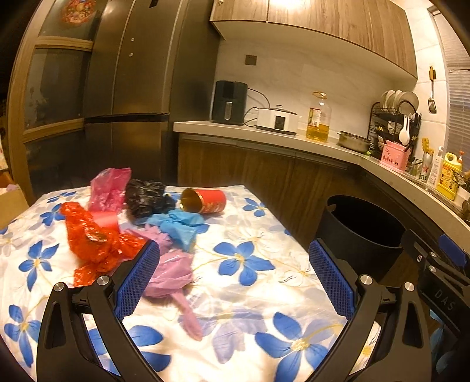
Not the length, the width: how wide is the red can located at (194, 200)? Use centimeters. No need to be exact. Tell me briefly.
roughly 5cm
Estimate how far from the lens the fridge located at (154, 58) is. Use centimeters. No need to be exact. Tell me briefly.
Around 64cm.
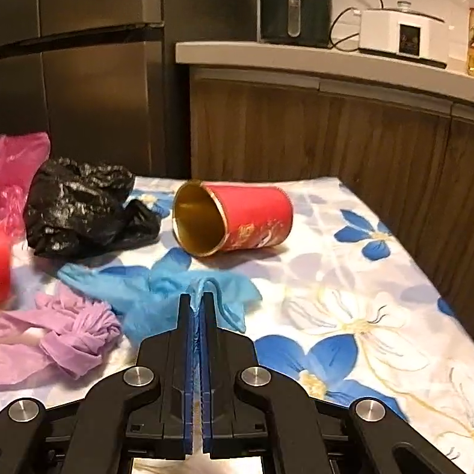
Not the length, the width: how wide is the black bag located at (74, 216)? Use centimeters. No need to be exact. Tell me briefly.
roughly 11cm
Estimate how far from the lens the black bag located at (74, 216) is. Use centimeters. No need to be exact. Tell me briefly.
Around 26cm.
